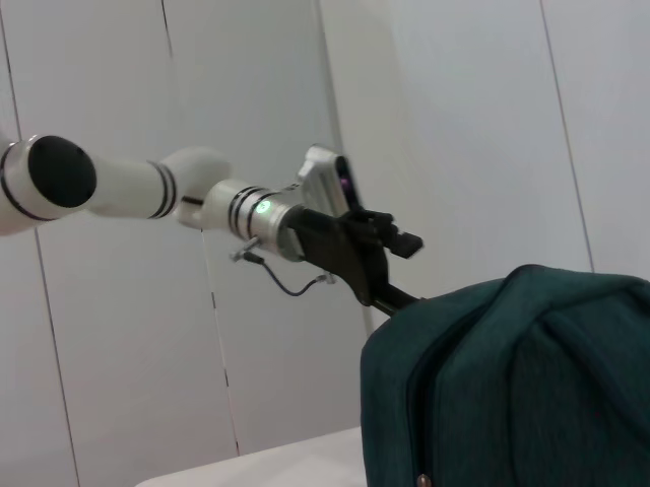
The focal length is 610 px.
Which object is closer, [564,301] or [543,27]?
[564,301]

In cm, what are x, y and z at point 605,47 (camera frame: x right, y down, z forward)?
(29.6, -21.5, 67.1)

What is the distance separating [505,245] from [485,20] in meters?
0.315

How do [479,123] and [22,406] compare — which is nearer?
[479,123]

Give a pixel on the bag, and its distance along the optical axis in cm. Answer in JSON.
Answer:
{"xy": [508, 386], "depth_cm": 30.7}

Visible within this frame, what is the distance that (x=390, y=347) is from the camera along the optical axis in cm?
34.4

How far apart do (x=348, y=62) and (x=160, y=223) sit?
1.872ft

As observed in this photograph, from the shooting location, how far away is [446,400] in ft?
1.029

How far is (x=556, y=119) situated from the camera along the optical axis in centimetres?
76.1

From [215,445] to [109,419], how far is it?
0.250m

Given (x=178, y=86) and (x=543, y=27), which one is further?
(x=178, y=86)

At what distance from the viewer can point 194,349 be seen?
145.3cm

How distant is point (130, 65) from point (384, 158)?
652 mm

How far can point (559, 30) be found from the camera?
729mm

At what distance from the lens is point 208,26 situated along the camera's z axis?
4.864ft

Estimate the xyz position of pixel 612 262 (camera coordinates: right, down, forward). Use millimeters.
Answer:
(325, 19, 717)

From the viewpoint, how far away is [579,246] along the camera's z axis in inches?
30.00

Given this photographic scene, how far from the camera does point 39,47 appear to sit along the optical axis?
141.1cm
